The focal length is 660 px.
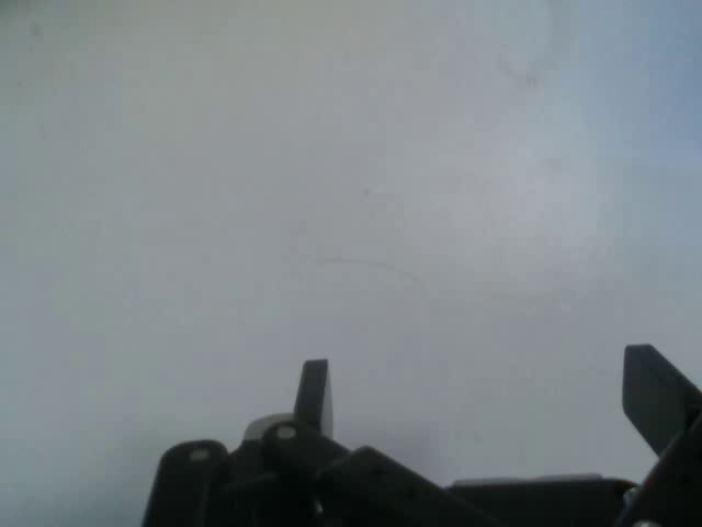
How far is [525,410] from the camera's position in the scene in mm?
303

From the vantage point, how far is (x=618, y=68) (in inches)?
12.81

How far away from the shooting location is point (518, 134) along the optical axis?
317 millimetres

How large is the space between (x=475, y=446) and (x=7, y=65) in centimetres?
26.9

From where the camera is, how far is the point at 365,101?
0.31 m

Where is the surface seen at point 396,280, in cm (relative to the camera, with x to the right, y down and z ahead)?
(2.1, 0.8, 30.4)

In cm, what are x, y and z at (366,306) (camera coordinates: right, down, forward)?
(0.7, 2.0, 30.2)

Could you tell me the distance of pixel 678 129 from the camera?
325 mm

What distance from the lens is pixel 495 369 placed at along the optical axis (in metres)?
0.30

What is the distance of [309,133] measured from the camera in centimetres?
30.8

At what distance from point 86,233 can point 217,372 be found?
0.08m

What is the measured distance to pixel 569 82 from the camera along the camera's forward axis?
0.32 metres

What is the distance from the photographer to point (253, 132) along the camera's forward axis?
30.5 centimetres

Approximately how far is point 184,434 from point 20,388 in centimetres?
7.2

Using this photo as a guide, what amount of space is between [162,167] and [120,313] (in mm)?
68

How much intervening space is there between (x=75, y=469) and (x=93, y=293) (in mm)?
74

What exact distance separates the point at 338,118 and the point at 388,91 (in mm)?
27

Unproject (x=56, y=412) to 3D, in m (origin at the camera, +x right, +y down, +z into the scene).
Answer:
(-0.125, 0.064, 0.285)
